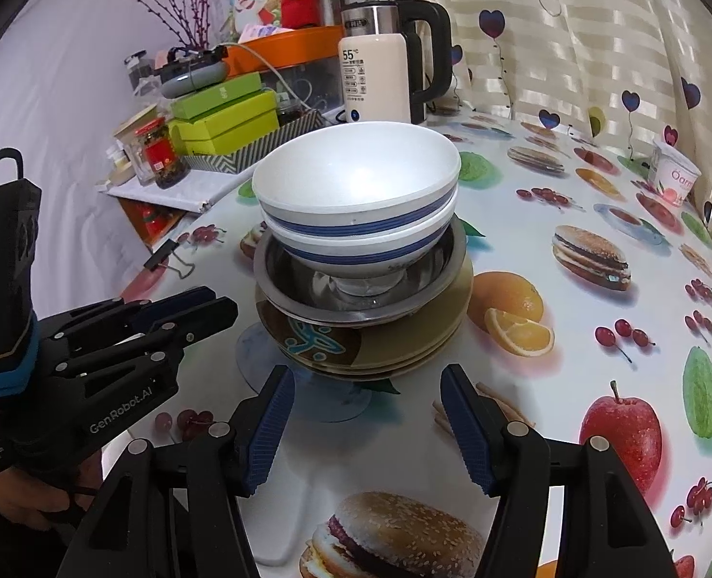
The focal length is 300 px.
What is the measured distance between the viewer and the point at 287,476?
14.5 centimetres

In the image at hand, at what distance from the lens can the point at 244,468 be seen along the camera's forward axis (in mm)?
63

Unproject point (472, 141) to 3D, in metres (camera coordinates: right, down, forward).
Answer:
(0.183, -0.235, 0.405)

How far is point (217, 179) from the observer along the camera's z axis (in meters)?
0.433

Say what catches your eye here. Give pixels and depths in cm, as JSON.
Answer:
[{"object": "shallow stainless-steel dish", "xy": [305, 294], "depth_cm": 19.8}, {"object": "fruit-and-burger printed tabletop", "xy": [583, 352], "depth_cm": 16.3}]

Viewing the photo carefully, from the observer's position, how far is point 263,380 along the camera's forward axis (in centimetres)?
19.0

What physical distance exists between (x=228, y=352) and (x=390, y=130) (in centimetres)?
19.6

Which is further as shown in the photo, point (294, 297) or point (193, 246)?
point (193, 246)

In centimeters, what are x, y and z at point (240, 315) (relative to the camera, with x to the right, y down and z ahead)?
(-9.5, 2.2, 23.1)

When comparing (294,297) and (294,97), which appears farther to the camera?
(294,97)

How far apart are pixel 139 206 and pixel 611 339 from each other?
1.130 m

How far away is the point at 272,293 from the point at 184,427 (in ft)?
0.408

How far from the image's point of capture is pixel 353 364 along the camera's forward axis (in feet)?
0.502

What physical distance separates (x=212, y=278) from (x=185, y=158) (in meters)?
0.383

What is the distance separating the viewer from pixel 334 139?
7.13 inches

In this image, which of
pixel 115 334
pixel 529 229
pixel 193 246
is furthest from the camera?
pixel 193 246

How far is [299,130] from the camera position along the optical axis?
1.621 feet

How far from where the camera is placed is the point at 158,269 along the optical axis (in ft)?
0.970
